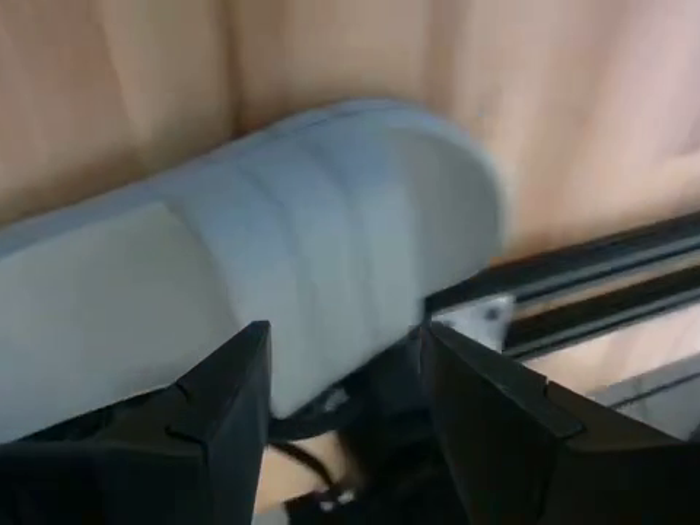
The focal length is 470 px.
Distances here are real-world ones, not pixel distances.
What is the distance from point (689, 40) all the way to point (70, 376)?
30.8cm

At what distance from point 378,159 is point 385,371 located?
96 millimetres

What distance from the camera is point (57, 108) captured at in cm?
14.6

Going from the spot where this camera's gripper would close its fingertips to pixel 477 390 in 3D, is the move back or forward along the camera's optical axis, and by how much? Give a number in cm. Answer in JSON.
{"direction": "back", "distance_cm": 2.7}

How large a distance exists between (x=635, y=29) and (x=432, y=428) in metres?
0.193

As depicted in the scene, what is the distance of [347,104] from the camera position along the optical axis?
0.564 ft

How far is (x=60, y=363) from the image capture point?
0.568ft

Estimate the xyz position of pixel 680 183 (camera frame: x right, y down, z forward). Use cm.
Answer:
(19.3, -4.7, 29.2)

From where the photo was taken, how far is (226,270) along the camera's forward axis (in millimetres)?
146

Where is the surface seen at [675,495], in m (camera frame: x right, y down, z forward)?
(0.031, 0.022, 0.047)

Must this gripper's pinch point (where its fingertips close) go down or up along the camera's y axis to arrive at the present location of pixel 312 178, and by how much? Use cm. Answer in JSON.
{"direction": "up", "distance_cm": 4.5}

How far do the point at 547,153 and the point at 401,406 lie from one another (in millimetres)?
141

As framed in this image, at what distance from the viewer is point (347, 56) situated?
0.173m

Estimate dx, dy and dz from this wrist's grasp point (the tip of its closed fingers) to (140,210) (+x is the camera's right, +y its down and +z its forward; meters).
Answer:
(-0.071, -0.035, 0.043)

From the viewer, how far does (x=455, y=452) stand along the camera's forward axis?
91 millimetres

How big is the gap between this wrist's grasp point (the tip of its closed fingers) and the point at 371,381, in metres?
0.111

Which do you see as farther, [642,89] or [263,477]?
[263,477]

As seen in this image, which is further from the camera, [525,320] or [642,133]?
[525,320]

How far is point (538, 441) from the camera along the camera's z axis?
0.220ft

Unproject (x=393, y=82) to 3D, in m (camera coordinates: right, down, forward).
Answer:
(0.016, -0.070, 0.186)

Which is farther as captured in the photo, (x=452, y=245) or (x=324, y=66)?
(x=452, y=245)

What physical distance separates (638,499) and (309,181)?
122mm

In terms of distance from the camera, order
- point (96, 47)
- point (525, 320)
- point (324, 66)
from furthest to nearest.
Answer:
point (525, 320) > point (324, 66) > point (96, 47)

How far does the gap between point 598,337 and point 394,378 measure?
221mm

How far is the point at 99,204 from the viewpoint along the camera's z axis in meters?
0.153

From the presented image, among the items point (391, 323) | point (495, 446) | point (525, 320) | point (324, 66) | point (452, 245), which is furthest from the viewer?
point (525, 320)

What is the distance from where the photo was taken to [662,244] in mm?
295
